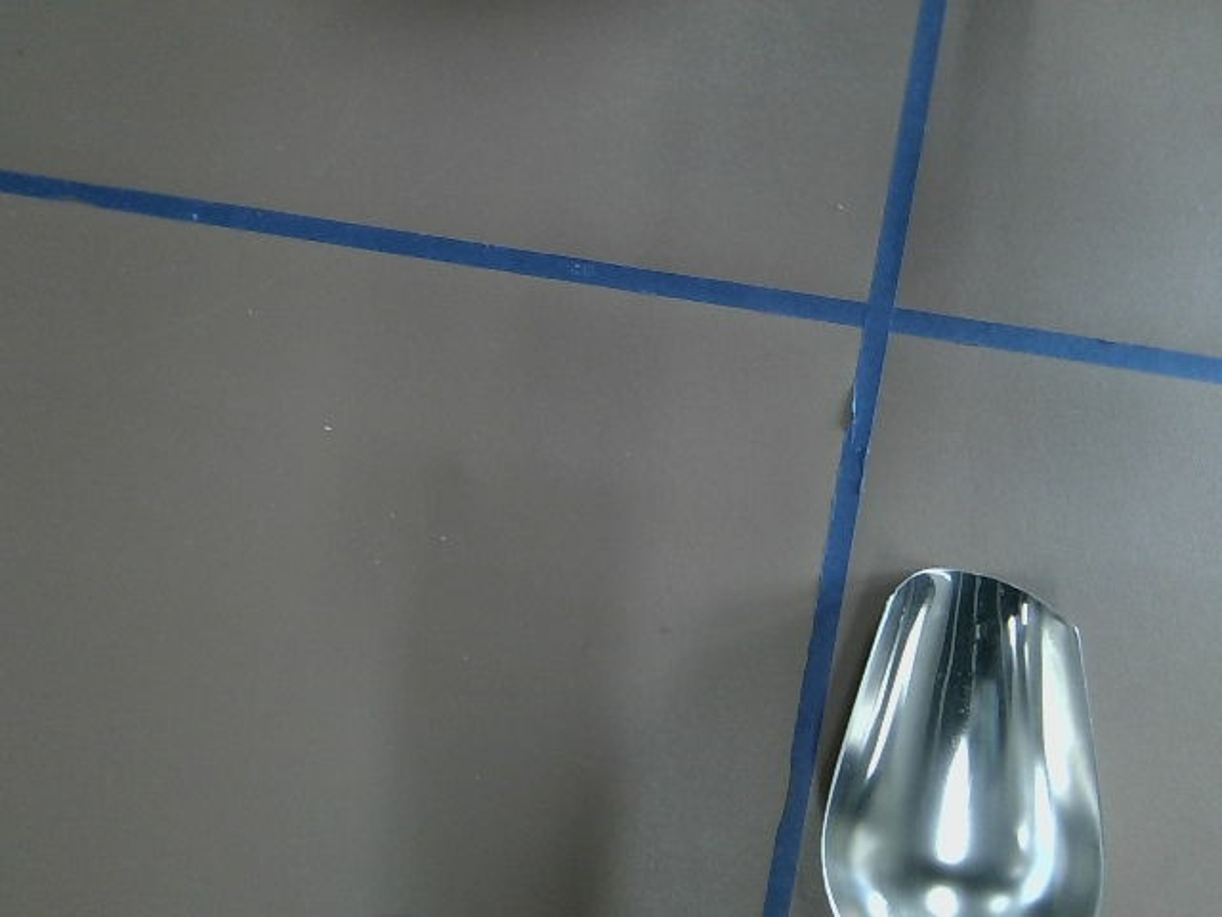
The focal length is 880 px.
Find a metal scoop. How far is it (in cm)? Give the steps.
Pixel: (965, 788)
Opposite edges: (844, 743), (1091, 743)
Apparent size = 1091 - 844 = 247 px
Physical size ≈ 9.3 cm
Distance from the camera = focal length · physical size / apparent size = 880 · 9.3 / 247 = 33.1 cm
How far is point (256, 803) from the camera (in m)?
0.365
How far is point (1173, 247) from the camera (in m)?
0.343
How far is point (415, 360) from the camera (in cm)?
36.4
